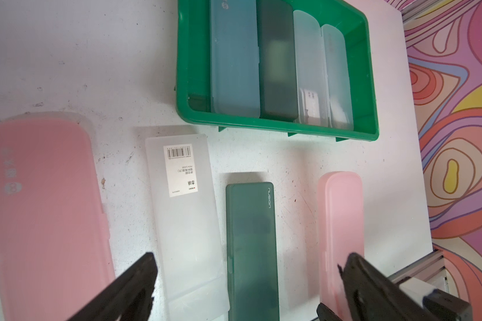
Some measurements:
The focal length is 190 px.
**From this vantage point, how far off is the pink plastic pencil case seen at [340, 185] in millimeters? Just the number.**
269

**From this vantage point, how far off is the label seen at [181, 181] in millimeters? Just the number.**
226

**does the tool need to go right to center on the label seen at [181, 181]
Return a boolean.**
false

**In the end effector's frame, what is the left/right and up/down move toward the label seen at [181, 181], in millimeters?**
left: 78, then down: 41

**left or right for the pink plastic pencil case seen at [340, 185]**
right

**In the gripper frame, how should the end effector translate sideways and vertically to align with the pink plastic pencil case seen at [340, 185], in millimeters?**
right: 126, then down: 69

